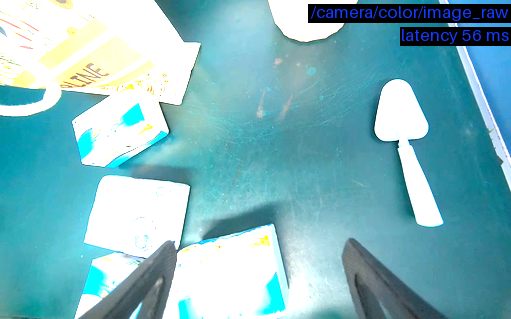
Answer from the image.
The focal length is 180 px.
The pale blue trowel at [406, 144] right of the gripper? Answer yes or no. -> yes
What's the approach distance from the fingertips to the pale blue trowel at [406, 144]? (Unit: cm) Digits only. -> 18.8
